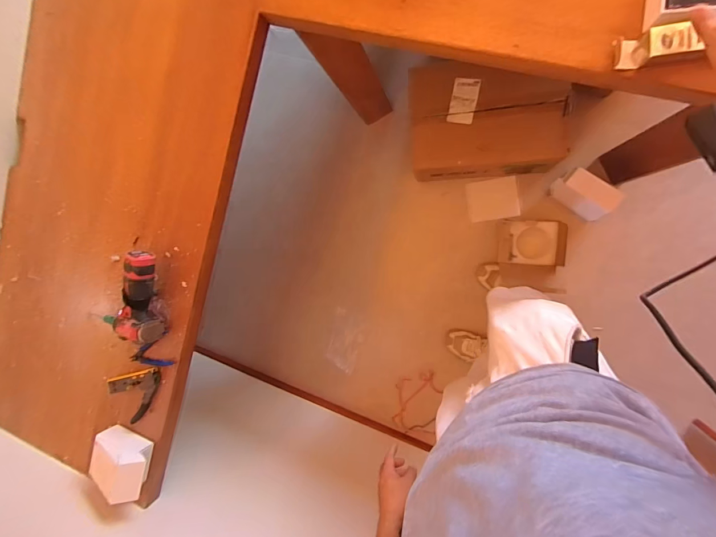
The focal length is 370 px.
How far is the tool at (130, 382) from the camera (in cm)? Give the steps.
Edges: (134, 371), (134, 424)
True span across the view ≈ 12.6 cm
Span in pixels = 424 - 371 = 53 px
Distance = focal length * true span / span in pixels = 370 * 12.6 / 53 = 88.0 cm
